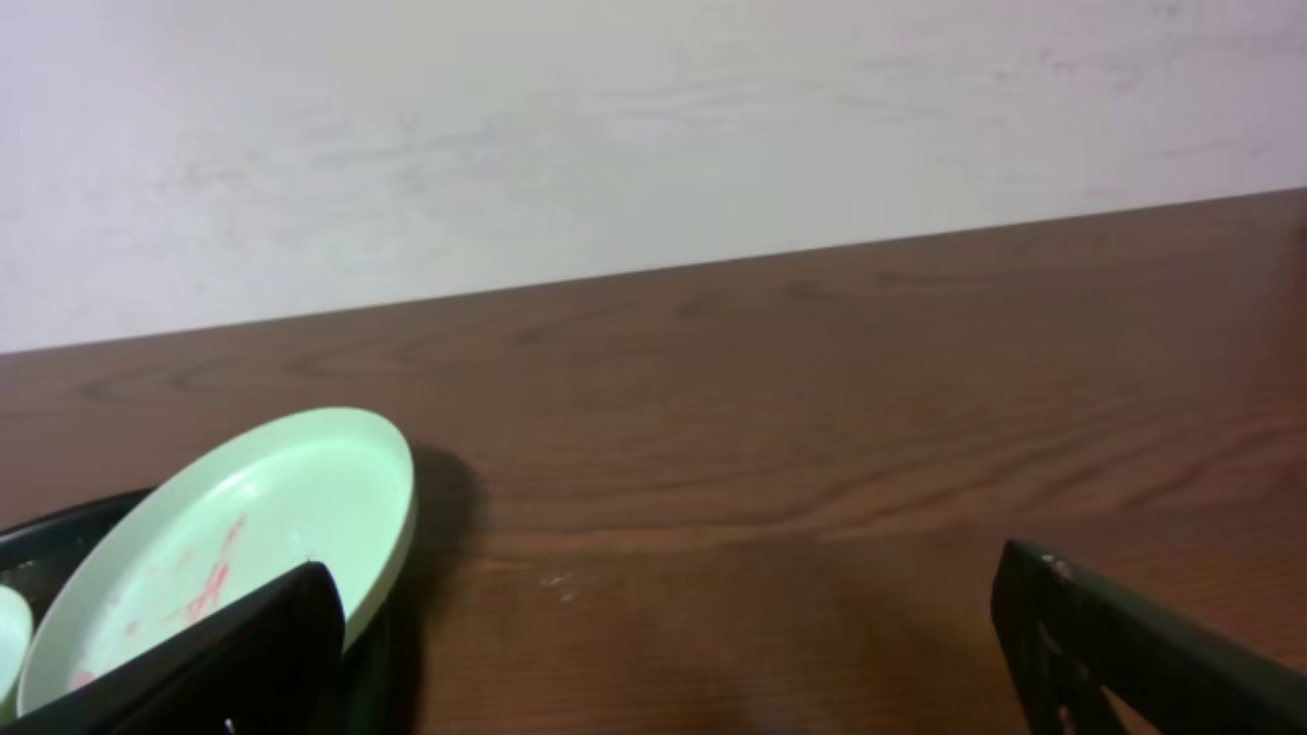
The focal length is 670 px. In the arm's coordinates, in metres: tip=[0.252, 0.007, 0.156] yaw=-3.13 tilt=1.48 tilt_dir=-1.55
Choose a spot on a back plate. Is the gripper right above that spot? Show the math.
Back plate: at (227, 533)
Spot straight below the gripper: below the image
Offset right in the image ≈ -0.245 m
Offset up in the image ≈ 0.190 m
Image right, in the arm's axes = (cos(yaw), sin(yaw)) = (cos(-3.13), sin(-3.13)) = (-1.000, -0.012)
Image up, in the arm's axes = (-sin(yaw), cos(yaw)) = (0.012, -1.000)
Move = offset right * image right + offset up * image up = -0.245 * (-1.000, -0.012) + 0.190 * (0.012, -1.000) = (0.247, -0.187) m
Target = tip + move = (0.252, 0.007) + (0.247, -0.187) = (0.499, -0.180) m
Length of the move = sqrt(0.247^2 + (-0.187)^2) = 0.310 m
Lined up (within 0.02 m)? 0.310 >= 0.02, so no
